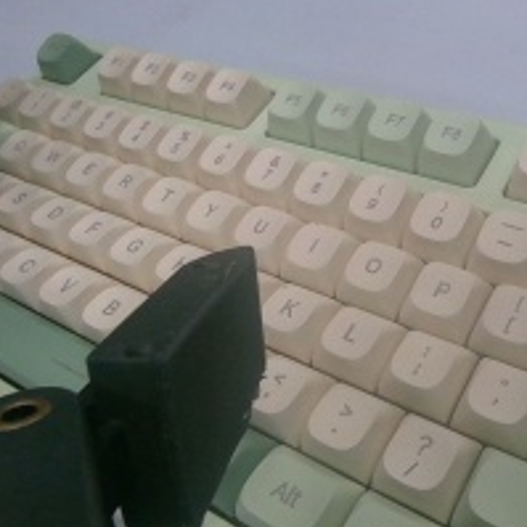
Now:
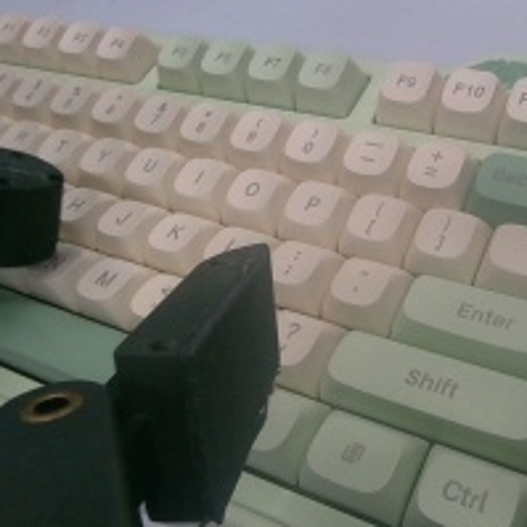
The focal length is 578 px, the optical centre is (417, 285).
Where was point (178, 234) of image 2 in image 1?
[293, 311]
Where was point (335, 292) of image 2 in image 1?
[471, 403]
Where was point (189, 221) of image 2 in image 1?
[304, 296]
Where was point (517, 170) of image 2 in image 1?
out of view
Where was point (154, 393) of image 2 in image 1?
on the gripper
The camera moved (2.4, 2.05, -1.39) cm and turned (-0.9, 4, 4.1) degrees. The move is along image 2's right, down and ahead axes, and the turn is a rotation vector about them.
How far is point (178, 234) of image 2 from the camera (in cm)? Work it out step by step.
Same point in image 1: (293, 311)
Lens distortion: small
With the camera's turn undone = (293, 311) rotated by (0.9, -4, -4.1) degrees = (252, 313)
Parallax in y = 313 - 234 = 79 px
Pixels from centre = 313 - 285 = 28 px
Depth = (focal length * move down - pixels from centre * move ahead) / parallax = (578 * 2.05 - 28 * (-1.39)) / 79 = (1184.9 - (-38.92)) / 79 = 1223.82 / 79 = 15.5 cm
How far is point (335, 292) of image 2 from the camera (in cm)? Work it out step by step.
Same point in image 1: (471, 403)
Lens distortion: small
With the camera's turn undone = (471, 403) rotated by (0.9, -4, -4.1) degrees = (438, 390)
Parallax in x = 438 - 335 = 103 px
Pixels from centre = 438 - 417 = 21 px
Depth = (focal length * move right - pixels from centre * move ahead) / parallax = (578 * 2.4 - 21 * (-1.39)) / 103 = (1387.2 - (-29.19)) / 103 = 1416.39 / 103 = 13.8 cm
